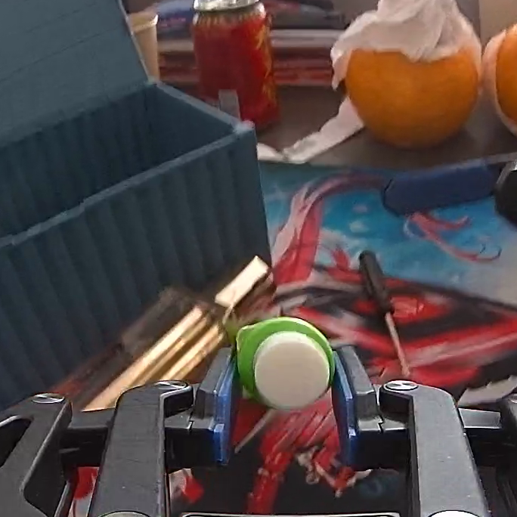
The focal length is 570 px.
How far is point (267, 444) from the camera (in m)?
0.24
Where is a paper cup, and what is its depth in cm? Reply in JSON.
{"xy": [509, 0], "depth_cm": 50.5}
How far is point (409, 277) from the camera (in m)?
0.32
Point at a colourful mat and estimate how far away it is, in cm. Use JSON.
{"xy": [478, 277], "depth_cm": 31.0}
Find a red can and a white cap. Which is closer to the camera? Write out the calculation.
Red can: at (233, 57), depth ≈ 43.9 cm
White cap: at (286, 367), depth ≈ 12.9 cm
Comparison: 12.9 < 43.9
Answer: white cap
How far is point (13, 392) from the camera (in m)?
0.25
